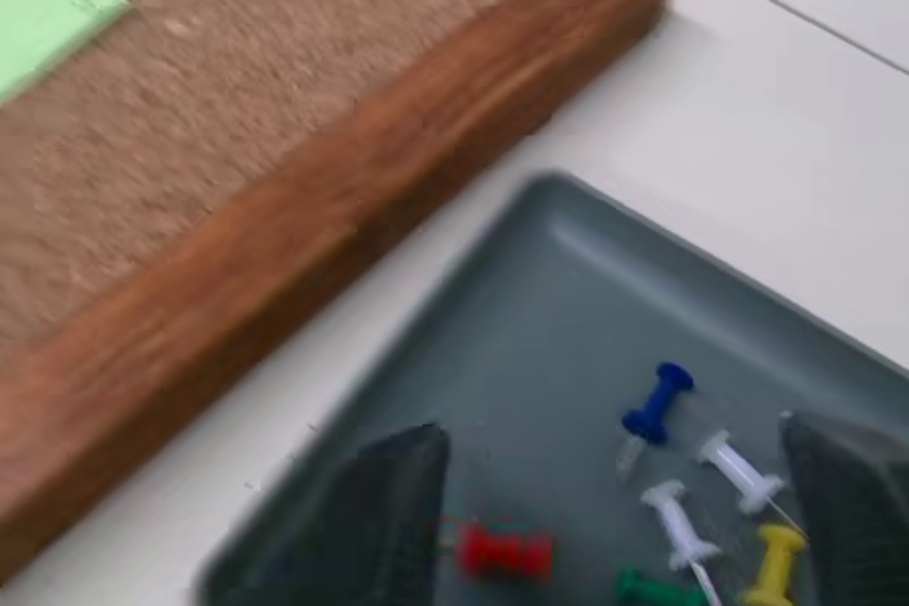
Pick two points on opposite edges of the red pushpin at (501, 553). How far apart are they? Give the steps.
True span ≈ 1.5 cm
Edge pixels: (457, 547), (551, 561)
Apparent span = √((551 - 457)² + (561 - 547)²) = 95 px
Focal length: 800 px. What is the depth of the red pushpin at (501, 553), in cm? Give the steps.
Depth = focal length × true span / apparent span = 800 × 1.5 / 95 = 12.6 cm
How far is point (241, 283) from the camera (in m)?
0.121
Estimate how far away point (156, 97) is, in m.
0.137
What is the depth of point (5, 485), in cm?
10.5
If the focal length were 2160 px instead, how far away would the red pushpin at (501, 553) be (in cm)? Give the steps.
Depth = focal length × true span / apparent span = 2160 × 1.5 / 95 = 34.1 cm
